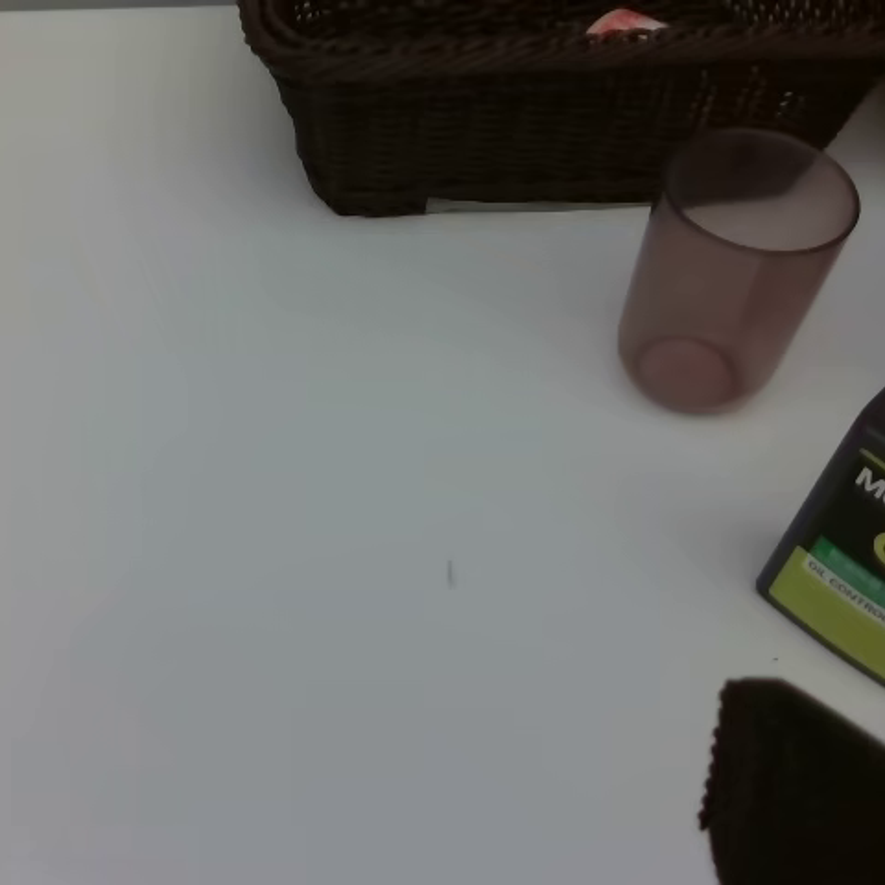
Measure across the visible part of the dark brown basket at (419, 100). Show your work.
True span ≈ 25.0 cm
Edges: (288, 107), (854, 107)
Apparent span = 854 - 288 = 566 px
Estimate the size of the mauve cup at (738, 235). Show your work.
True span ≈ 11.5 cm
Edges: (650, 396), (792, 138)
Apparent span = √((792 - 650)² + (396 - 138)²) = 294 px
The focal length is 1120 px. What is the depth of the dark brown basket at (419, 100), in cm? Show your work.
Depth = focal length × true span / apparent span = 1120 × 25.0 / 566 = 49.5 cm
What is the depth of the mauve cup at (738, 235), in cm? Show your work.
Depth = focal length × true span / apparent span = 1120 × 11.5 / 294 = 43.8 cm
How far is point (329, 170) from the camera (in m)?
0.541
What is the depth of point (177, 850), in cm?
36.1
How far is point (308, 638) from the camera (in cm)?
41.0
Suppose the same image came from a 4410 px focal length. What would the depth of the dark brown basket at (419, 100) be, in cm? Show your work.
Depth = focal length × true span / apparent span = 4410 × 25.0 / 566 = 194.8 cm
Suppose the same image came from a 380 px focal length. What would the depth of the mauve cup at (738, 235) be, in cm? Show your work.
Depth = focal length × true span / apparent span = 380 × 11.5 / 294 = 14.9 cm
